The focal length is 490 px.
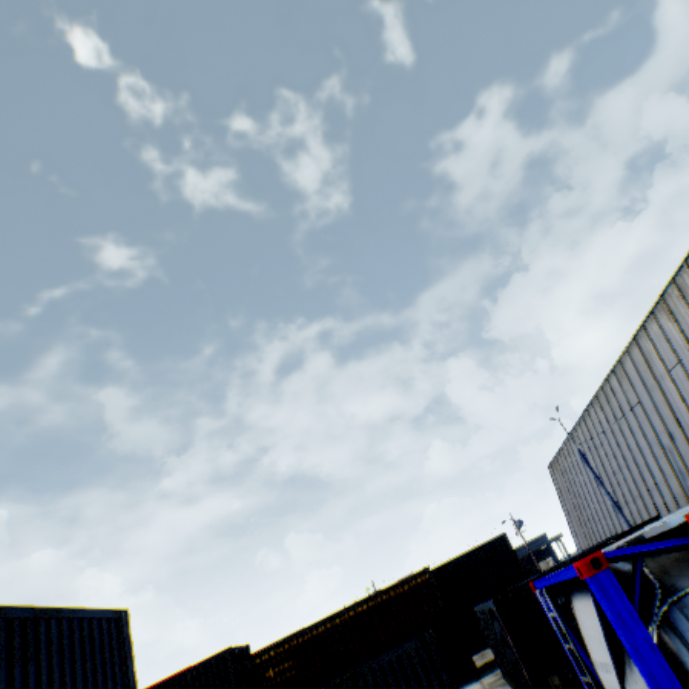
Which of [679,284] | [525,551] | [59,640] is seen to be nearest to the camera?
[59,640]

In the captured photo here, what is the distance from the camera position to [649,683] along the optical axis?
3672 millimetres

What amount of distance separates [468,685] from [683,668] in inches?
1066

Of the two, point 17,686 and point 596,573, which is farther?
point 17,686

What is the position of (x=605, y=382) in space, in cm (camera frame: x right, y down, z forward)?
(1834, 262, 3301)

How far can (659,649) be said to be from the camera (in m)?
3.73

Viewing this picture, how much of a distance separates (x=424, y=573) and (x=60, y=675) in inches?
985

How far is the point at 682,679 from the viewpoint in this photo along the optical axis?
372 centimetres

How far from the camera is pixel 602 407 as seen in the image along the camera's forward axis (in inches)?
1357

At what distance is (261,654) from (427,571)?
1078 cm

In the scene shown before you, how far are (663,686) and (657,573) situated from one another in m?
0.94

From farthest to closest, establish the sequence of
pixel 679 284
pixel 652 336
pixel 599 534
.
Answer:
pixel 599 534 > pixel 652 336 > pixel 679 284

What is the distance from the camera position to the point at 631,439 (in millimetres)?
30933

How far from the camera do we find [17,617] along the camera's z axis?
339 inches

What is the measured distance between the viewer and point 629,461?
31.9 m

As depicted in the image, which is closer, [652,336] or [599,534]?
[652,336]

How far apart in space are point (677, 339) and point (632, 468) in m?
12.2

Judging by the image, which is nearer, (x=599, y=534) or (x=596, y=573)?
(x=596, y=573)

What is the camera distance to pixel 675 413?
24972mm

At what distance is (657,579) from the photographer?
4.24m

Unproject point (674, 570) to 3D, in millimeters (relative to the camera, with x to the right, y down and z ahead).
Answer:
(2963, 2005, 4247)

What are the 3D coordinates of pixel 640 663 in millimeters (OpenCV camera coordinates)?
(2295, 2446, 3715)

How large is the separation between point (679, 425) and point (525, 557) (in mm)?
54036
